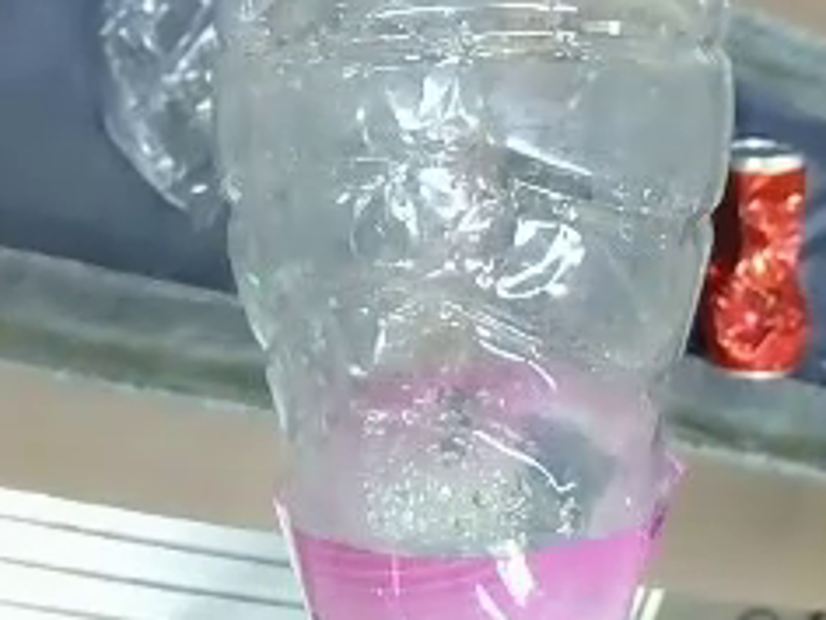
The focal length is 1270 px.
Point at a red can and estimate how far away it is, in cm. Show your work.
Location: (754, 317)
Edges: (754, 138), (754, 376)
Size in the image = 376 − 138 = 238 px
Actual size ≈ 13.2 cm
Depth = focal length × actual size / size in the image = 1270 × 13.2 / 238 = 70.4 cm
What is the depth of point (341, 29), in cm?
10.8
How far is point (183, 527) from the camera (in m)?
0.800
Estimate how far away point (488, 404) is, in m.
0.107
